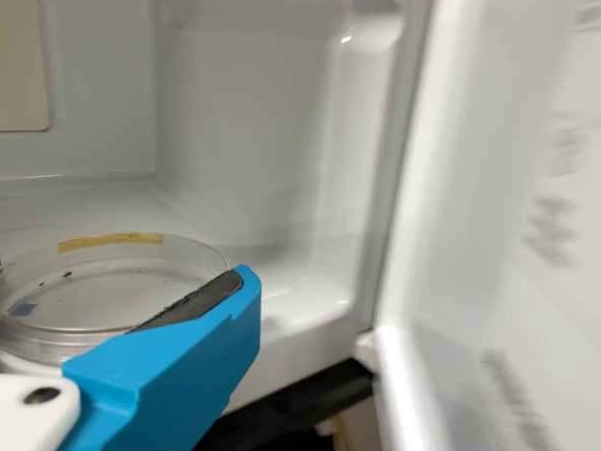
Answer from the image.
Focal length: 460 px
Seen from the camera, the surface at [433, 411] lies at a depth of 160 millimeters.
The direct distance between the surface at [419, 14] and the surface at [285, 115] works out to 94 millimeters.
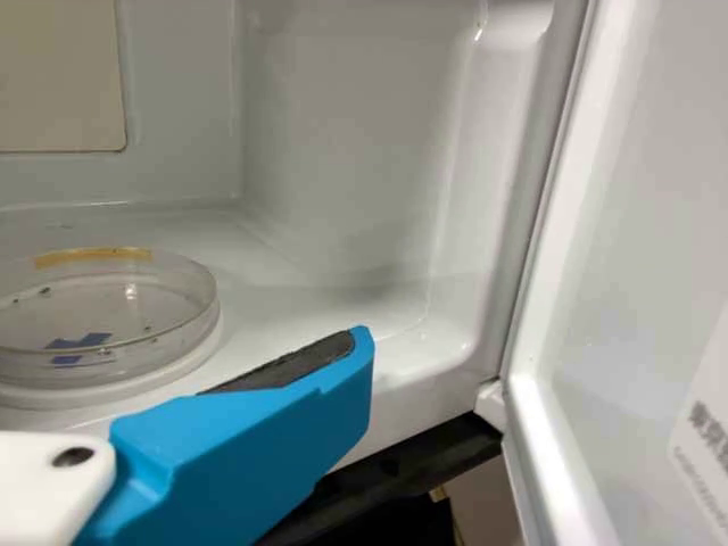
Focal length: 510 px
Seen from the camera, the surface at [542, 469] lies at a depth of 154 millimeters.
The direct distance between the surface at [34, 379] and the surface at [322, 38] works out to 223 millimeters.
